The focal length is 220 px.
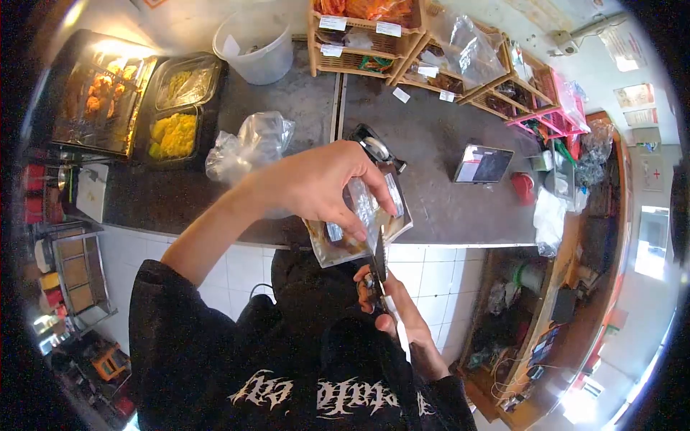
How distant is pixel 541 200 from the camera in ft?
2.635

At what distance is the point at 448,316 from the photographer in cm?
172.1

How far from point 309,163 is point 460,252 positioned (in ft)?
5.922

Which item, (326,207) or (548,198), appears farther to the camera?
(548,198)

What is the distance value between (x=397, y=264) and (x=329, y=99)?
1.325 meters

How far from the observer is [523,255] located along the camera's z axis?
4.604 feet

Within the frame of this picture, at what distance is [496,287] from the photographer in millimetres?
1526

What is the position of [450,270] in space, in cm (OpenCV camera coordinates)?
(83.4, 46.9, 168.9)

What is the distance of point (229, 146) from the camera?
553mm

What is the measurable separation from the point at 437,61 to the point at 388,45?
173 millimetres

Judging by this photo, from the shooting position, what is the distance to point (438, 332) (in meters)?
1.753

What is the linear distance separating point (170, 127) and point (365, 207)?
0.801 meters

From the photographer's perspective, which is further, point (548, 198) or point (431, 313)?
point (431, 313)

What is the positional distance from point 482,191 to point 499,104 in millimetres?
443

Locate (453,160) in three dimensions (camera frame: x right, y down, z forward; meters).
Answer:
(0.398, -0.210, 0.776)

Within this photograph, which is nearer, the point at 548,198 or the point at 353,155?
the point at 353,155

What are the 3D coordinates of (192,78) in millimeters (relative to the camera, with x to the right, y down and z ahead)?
(-610, -522, 563)

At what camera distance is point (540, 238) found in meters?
0.848

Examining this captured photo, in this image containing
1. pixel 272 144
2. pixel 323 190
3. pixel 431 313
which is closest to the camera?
pixel 323 190

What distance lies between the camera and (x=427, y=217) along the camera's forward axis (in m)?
0.785

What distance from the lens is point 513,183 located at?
2.691 feet

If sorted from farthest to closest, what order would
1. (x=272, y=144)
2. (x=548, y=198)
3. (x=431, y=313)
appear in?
(x=431, y=313)
(x=548, y=198)
(x=272, y=144)

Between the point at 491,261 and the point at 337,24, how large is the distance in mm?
1914
